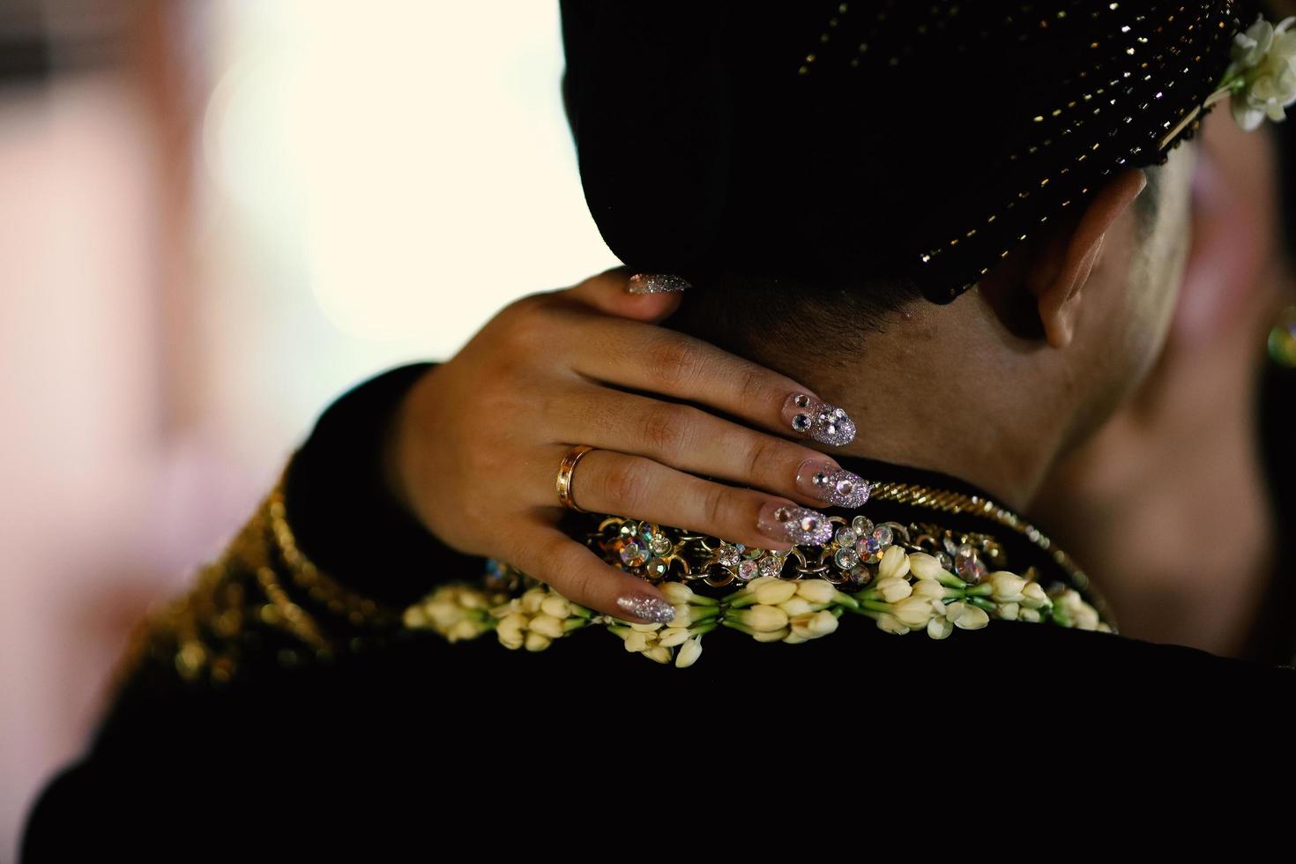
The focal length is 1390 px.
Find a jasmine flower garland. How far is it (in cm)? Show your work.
Position in the image: (763, 609)
Edge pixels: (405, 620), (1094, 609)
Size in pixels = sqrt((1094 - 405)**2 + (620 - 609)**2) = 689 px
True size ~ 21.0 cm
Distance from the camera = focal length * true size / size in pixels = 1390 * 21.0 / 689 = 42.4 cm
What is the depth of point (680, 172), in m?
0.386
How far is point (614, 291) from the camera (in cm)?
45.5
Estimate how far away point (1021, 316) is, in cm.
44.7
